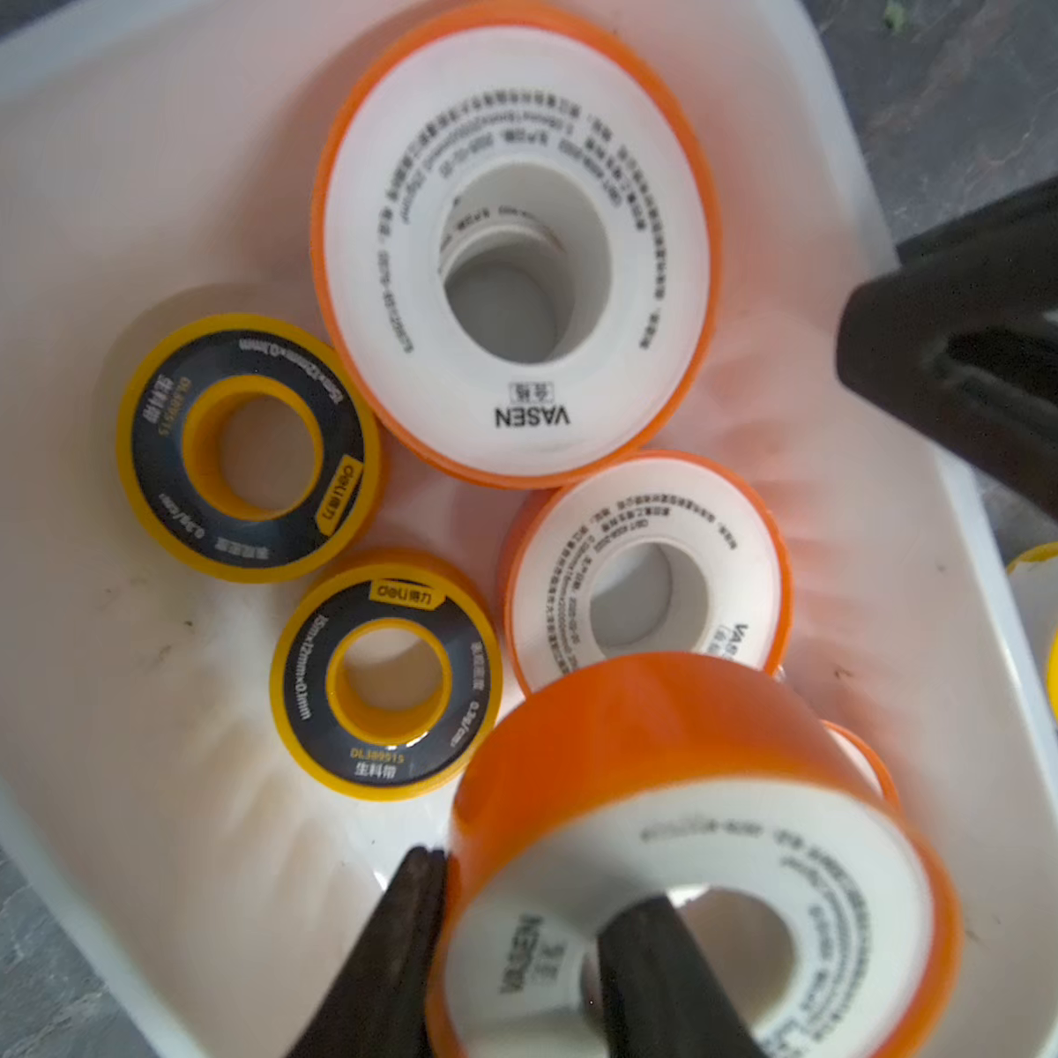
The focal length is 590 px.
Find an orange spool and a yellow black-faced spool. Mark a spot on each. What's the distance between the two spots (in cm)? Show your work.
Orange spool: at (663, 777), depth ≈ 7.0 cm
Yellow black-faced spool: at (228, 361), depth ≈ 12.2 cm
Difference in the image plane ≈ 9.8 cm
Depth difference = 12.2 - 7.0 = 5.2 cm
Straight-line distance = sqrt(difference in the image plane^2 + depth difference^2) = sqrt(9.8^2 + 5.2^2) = 11.1 cm
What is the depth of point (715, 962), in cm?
8.6
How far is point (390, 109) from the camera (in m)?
0.09
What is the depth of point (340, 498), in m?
0.13
